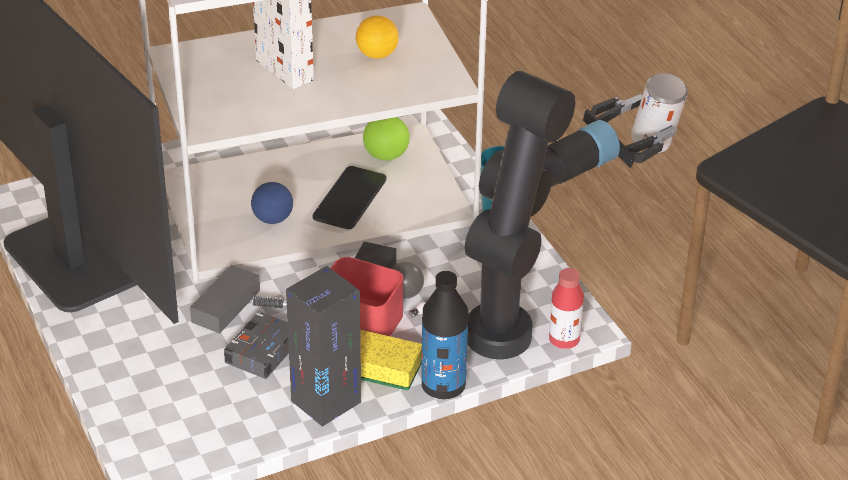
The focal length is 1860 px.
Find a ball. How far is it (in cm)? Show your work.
Pixel: (272, 202)
Edges: (251, 203), (292, 203)
Apparent size = 292 - 251 = 41 px
Real size: about 6.4 cm
Depth = focal length * real size / apparent size = 1860 * 6.4 / 41 = 290.3 cm
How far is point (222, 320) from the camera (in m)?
2.779
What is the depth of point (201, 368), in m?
2.727
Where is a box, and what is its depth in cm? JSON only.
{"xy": [259, 345], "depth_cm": 272.5}
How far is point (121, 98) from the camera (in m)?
2.505
